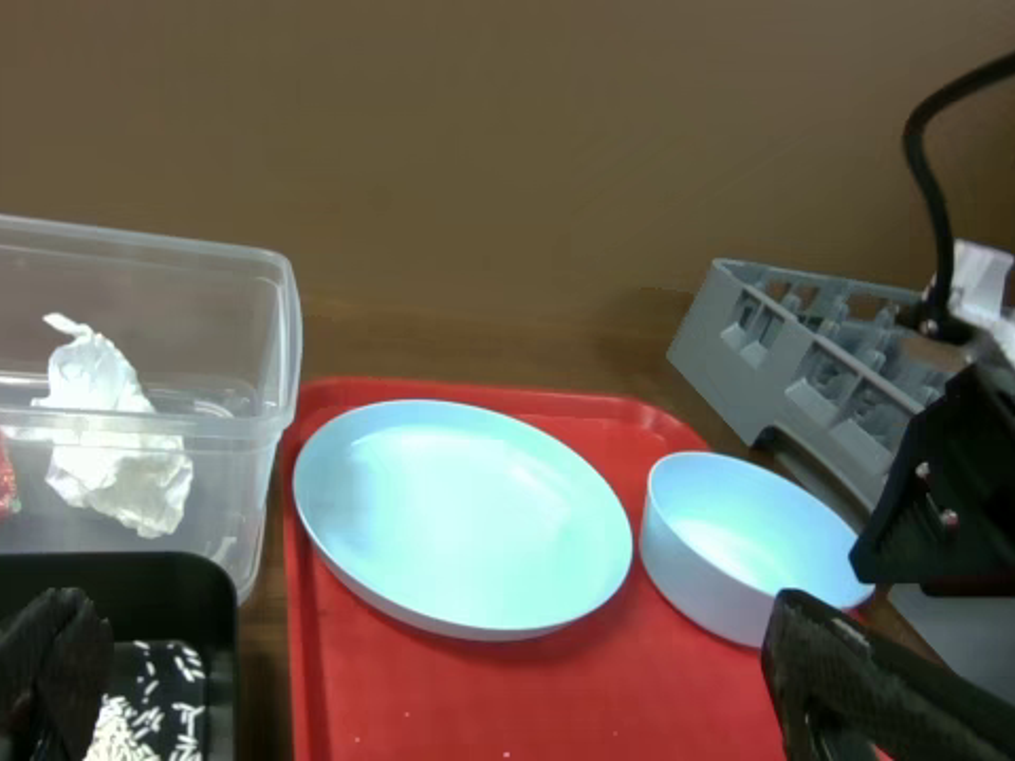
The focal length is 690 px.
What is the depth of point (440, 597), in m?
0.329
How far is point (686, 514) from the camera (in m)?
0.415
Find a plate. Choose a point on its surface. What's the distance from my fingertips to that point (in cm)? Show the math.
Where the fingertips would meet: at (430, 625), depth ≈ 9.5 cm
Plate: at (466, 521), depth ≈ 38.3 cm
Ahead = object depth - fingertip depth = 38.3 - 9.5 = 28.8 cm
Right of the fingertips ≈ 1.7 cm
Down from the fingertips ≈ 4.3 cm
Distance = √(ahead² + right² + down²) = √(28.8² + 1.7² + 4.3²) = 29.2 cm
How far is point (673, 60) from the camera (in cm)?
57.9
